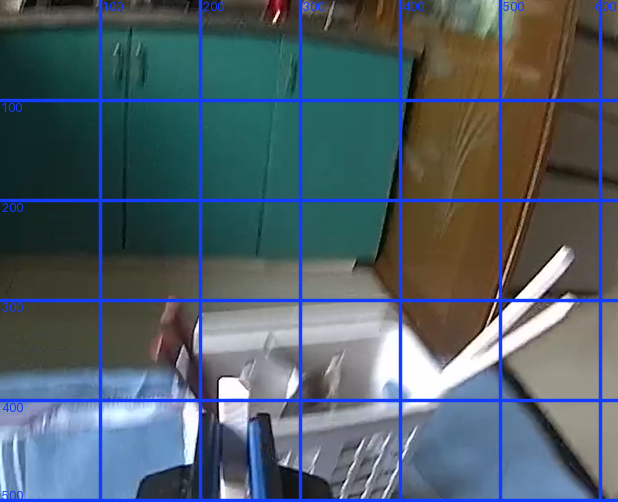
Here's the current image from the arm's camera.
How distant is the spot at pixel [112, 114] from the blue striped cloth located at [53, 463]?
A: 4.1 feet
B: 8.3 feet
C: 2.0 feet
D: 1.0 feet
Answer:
A: 4.1 feet
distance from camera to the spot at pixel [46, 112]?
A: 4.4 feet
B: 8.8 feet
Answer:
A: 4.4 feet
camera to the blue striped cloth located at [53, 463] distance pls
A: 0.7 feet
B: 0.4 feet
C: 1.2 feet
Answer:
C: 1.2 feet
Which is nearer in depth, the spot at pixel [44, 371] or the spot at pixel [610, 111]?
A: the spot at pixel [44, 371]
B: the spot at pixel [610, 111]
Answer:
A: the spot at pixel [44, 371]
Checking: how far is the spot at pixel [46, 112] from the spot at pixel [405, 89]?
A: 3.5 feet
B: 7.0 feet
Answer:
A: 3.5 feet
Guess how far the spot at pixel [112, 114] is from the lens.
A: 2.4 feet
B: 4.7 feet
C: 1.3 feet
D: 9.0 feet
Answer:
B: 4.7 feet
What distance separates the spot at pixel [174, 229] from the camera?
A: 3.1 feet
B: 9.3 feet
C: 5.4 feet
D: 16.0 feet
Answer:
C: 5.4 feet
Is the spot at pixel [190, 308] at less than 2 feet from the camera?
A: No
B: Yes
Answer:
A: No
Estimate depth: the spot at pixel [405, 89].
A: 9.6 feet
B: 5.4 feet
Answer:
B: 5.4 feet
